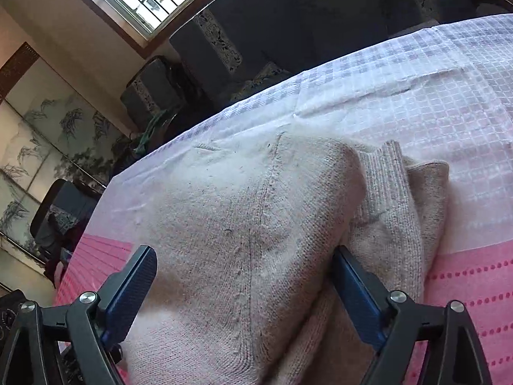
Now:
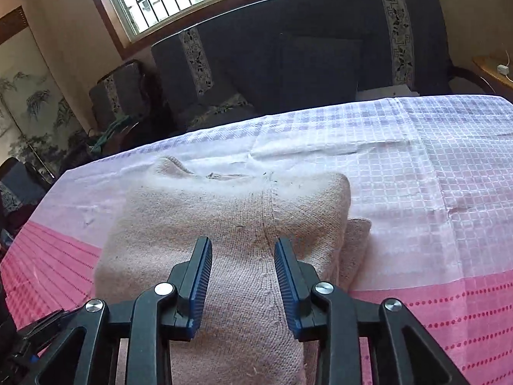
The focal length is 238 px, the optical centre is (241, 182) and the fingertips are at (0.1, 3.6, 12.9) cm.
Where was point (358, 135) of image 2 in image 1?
[407, 70]
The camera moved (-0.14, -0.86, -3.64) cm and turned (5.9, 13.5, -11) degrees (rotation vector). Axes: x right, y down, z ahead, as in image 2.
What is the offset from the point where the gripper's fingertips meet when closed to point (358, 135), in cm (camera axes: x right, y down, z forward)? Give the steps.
In image 1: (407, 70)
Lens distortion: too large to triangulate
Depth ≈ 29.6 cm
Right of the camera ≈ 16.3 cm
Down from the camera ≈ -6.5 cm
From the fingertips = (right, down, depth) - fingertips = (16.3, -6.5, 29.6) - (0.1, 3.6, 12.9) = (16.2, -10.1, 16.7) cm
Between the fingers? no
